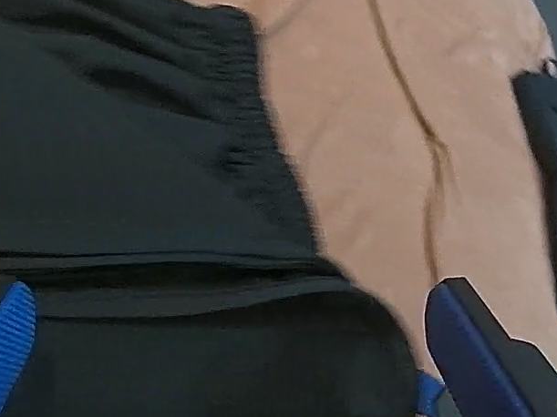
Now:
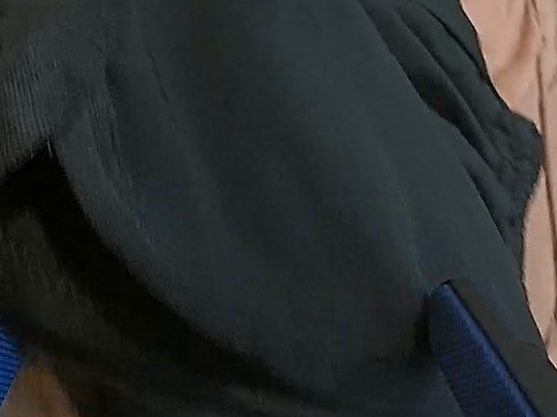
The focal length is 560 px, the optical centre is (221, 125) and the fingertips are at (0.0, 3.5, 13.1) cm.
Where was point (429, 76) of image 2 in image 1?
[63, 12]
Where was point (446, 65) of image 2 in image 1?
out of view
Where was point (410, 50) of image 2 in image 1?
[33, 1]
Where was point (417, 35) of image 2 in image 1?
out of view
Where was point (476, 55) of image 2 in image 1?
out of view
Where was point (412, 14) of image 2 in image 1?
out of view
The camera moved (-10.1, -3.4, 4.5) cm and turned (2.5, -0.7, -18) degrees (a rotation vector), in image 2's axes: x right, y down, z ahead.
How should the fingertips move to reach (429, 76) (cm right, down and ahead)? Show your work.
Same point in image 1: (63, 12)
Lens distortion: small
With the camera's turn undone = (63, 12) rotated by (-2.5, 0.7, 18) degrees = (110, -4)
Disparity in x = 110 - 429 = -319 px
Pixels from centre = 110 - 221 = -111 px
Depth = (focal length * move right - pixels from centre * move ahead) / disparity = (560 * (-10.1) - (-111) * 4.5) / (-319) = (-5656 - (-499.5)) / (-319) = -5156.5 / (-319) = 16.2 cm
Right of the camera ≈ 6.3 cm
Down from the camera ≈ -1.5 cm
Offset = (right, down, depth) - fingertips = (6.3, -1.5, 16.2) - (0.0, 3.5, 13.1) = (6.3, -5.0, 3.1) cm
Would the fingertips close on that exact spot? no
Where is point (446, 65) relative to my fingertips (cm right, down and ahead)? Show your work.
Same point in image 1: out of view, so can't triangulate
Depth ≈ 16.8 cm
Right of the camera ≈ 7.2 cm
Down from the camera ≈ -1.9 cm
Offset = (right, down, depth) - fingertips = (7.2, -1.9, 16.8) - (0.0, 3.5, 13.1) = (7.2, -5.4, 3.7) cm
Would the fingertips close on that exact spot? no
